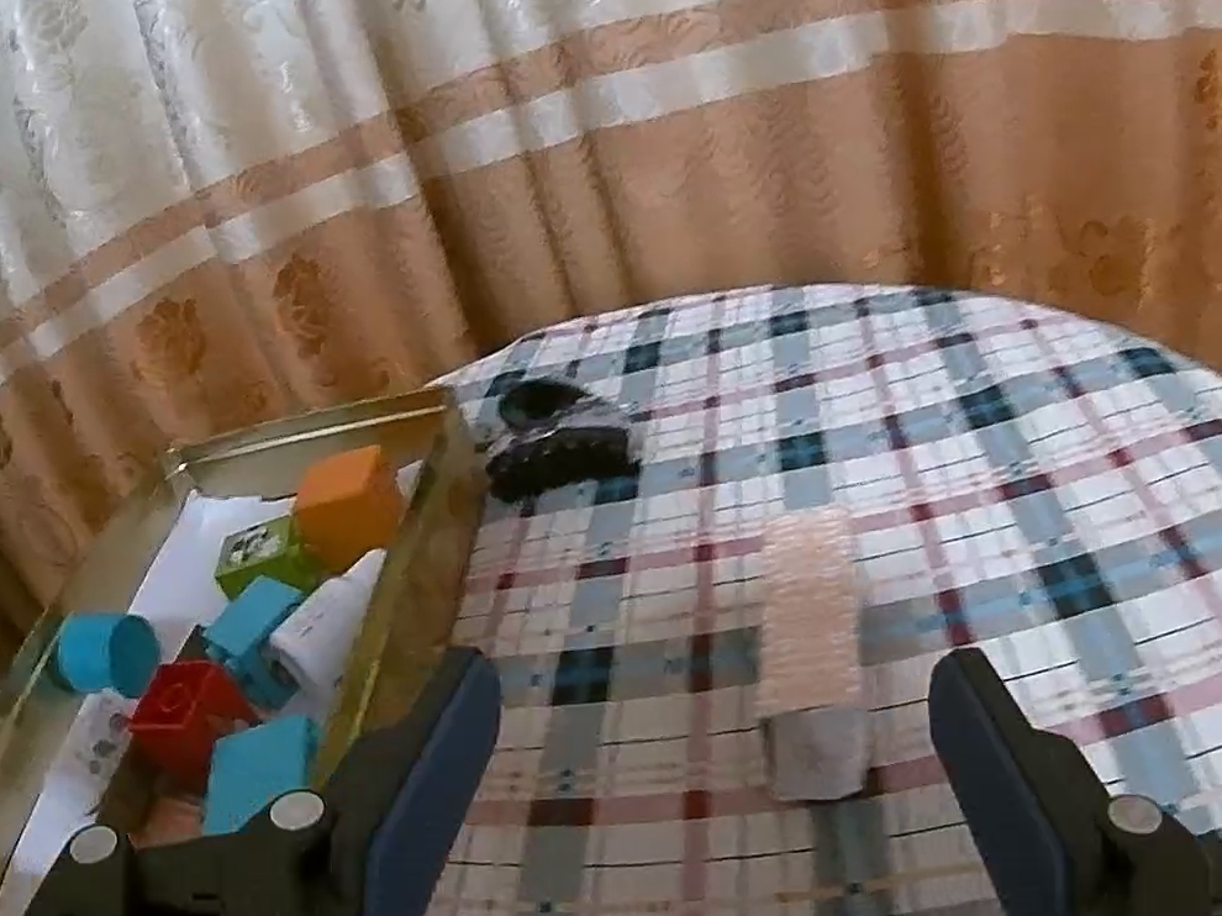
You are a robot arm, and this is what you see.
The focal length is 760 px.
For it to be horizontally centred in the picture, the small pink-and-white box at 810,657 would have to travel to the left.
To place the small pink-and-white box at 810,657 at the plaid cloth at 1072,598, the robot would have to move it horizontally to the right in the image.
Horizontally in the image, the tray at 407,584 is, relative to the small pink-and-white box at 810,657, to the left.
